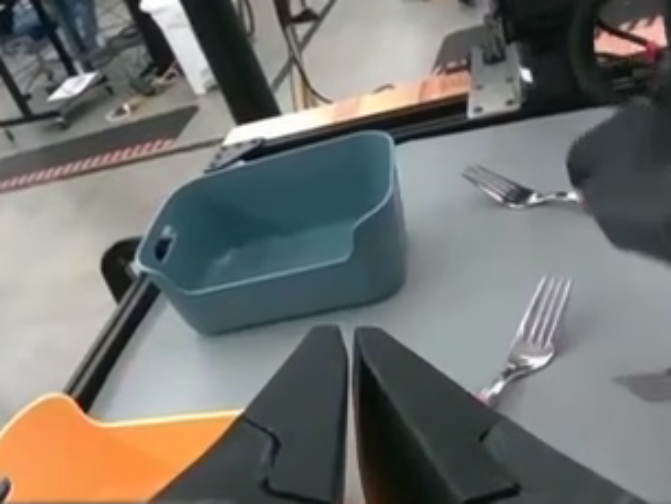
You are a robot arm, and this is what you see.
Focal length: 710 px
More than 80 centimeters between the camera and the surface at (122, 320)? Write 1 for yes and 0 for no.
0
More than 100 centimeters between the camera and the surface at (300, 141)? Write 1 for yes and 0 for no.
0
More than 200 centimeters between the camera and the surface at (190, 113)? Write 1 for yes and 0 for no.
1
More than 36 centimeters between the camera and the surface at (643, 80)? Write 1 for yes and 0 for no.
1
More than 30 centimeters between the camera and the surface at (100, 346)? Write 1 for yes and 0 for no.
1
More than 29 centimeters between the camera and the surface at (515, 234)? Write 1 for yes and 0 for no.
1
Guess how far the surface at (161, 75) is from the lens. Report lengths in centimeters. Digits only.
453.6
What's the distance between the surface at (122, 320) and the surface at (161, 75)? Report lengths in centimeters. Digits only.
422.5
